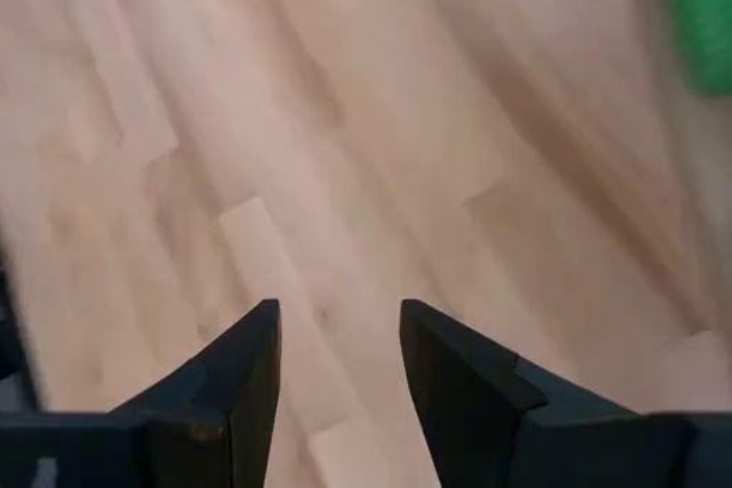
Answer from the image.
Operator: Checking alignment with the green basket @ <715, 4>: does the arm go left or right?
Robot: Right.
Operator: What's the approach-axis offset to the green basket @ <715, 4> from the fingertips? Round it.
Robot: 10 inches.
